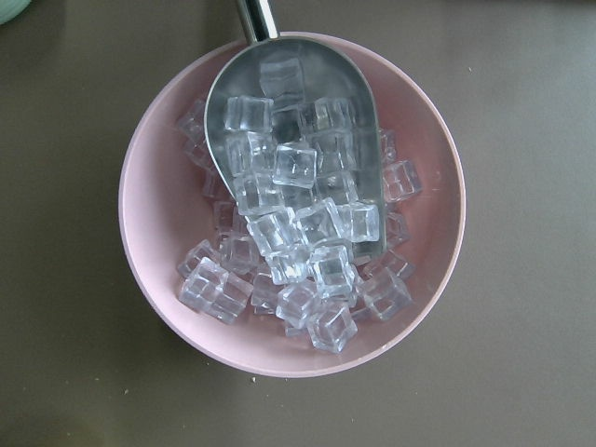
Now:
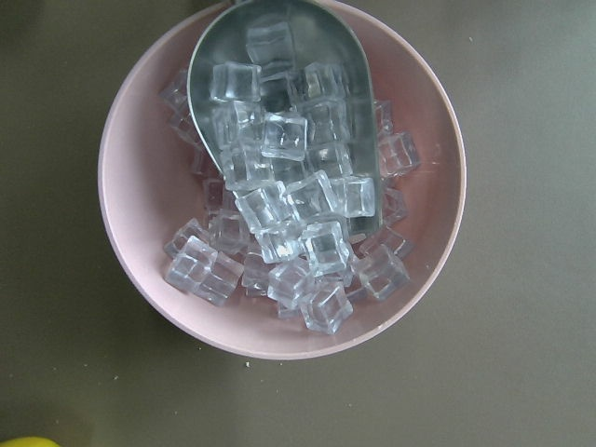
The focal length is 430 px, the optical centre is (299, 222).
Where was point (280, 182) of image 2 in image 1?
[290, 209]
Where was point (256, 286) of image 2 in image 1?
[264, 305]
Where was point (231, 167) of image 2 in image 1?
[243, 193]
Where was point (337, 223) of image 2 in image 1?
[343, 248]
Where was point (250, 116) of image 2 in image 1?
[263, 146]
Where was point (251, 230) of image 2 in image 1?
[262, 253]
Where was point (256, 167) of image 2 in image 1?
[267, 192]
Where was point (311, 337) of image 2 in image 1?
[317, 356]
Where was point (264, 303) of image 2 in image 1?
[272, 320]
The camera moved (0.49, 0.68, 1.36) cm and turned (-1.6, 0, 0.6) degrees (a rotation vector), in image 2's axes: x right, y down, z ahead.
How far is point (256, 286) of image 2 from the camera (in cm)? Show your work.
Match in image 1: (264, 305)
Lens distortion: small
Corrected for the turn = (264, 305) rotated by (1.6, 0, -0.6) degrees = (265, 293)
Disparity in x = 265 - 256 = 9 px, too small to triangulate
Depth: about 28.1 cm
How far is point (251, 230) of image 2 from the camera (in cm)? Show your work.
Match in image 1: (262, 253)
Lens distortion: small
Corrected for the turn = (262, 253) rotated by (1.6, 0, -0.6) degrees = (262, 241)
Disparity in x = 262 - 251 = 11 px
Pixels from centre = 262 - 299 = -37 px
Depth = (focal length * move right - pixels from centre * move ahead) / disparity = (430 * 0.49 - (-37) * 1.36) / 11 = (210.7 - (-50.32)) / 11 = 261.02 / 11 = 23.7 cm
